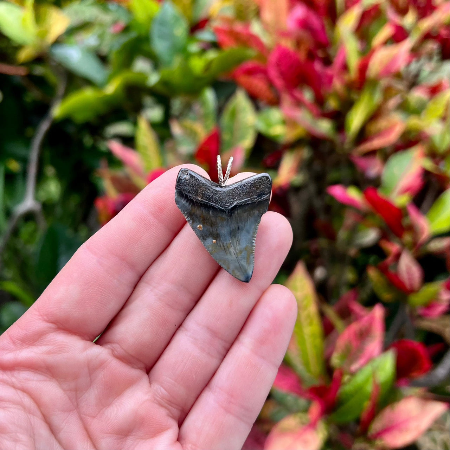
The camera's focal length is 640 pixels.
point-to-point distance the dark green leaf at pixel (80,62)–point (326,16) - 24.2 centimeters
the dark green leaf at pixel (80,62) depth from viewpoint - 61.7 centimeters
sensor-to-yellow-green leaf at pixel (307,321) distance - 53.7 centimeters
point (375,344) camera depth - 52.2 centimeters
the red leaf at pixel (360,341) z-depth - 52.9 centimeters
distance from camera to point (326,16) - 61.5 centimeters
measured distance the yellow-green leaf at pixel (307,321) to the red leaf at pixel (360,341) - 4.6 centimeters
